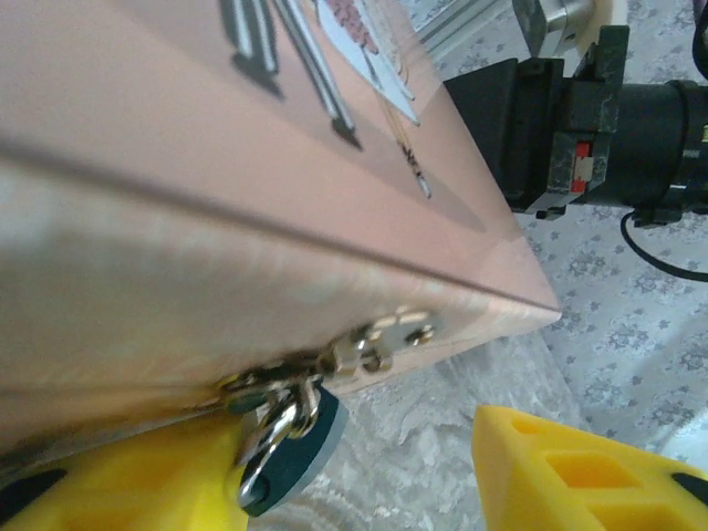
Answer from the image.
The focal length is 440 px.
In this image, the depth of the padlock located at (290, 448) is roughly 9 centimeters.
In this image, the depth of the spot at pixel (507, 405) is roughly 34 centimeters.
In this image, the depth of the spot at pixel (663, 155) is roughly 18 centimeters.
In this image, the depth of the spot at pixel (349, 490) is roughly 15 centimeters.
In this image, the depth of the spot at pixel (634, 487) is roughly 6 centimeters.
